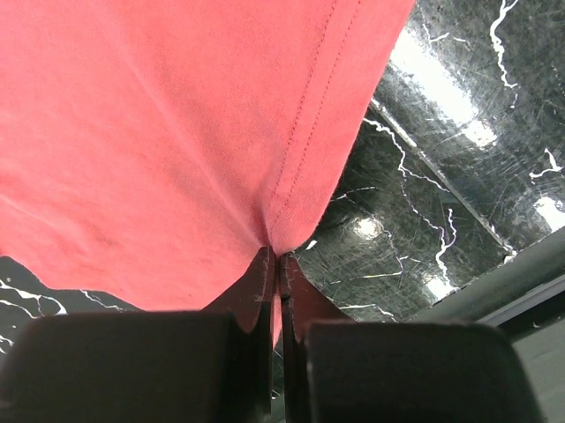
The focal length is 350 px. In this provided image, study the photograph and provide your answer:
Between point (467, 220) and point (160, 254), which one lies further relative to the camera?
point (160, 254)

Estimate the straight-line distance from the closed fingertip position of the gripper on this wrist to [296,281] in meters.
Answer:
0.044

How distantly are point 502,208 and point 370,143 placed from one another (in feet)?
0.197

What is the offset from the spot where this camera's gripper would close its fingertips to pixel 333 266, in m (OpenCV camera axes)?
(0.025, 0.005, 0.009)

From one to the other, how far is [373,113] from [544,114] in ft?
0.190

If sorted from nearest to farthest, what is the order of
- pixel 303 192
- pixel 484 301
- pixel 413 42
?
pixel 413 42, pixel 303 192, pixel 484 301

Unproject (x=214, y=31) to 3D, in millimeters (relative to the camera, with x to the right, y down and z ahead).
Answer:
(-23, -61, 114)

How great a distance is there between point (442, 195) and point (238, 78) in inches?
3.54

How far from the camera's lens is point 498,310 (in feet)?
0.525

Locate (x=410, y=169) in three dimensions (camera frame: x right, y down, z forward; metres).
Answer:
(0.049, -0.017, 0.133)

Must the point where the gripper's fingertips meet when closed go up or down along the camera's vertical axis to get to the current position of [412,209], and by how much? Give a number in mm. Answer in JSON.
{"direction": "up", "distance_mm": 22}

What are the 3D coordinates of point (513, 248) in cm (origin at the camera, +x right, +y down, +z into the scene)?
(9.7, 1.4, 14.3)

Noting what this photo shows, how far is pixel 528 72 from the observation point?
0.112m

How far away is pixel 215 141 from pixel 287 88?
3.3 centimetres

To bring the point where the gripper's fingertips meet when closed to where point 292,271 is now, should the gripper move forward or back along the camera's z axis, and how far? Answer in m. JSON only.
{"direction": "back", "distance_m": 0.033}

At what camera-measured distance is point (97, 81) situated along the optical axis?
0.127 metres

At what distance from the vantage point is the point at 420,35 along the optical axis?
0.364 feet

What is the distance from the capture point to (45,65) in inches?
4.98

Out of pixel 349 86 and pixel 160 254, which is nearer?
pixel 349 86

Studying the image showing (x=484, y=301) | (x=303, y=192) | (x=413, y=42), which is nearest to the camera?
(x=413, y=42)

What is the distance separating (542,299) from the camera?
15.4cm

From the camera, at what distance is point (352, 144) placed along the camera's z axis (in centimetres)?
12.7

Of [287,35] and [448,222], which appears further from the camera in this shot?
[448,222]

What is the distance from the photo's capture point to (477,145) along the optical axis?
12.5cm

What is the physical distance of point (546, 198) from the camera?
132 mm

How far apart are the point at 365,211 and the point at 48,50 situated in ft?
0.440

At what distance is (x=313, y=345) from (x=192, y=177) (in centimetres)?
11.6
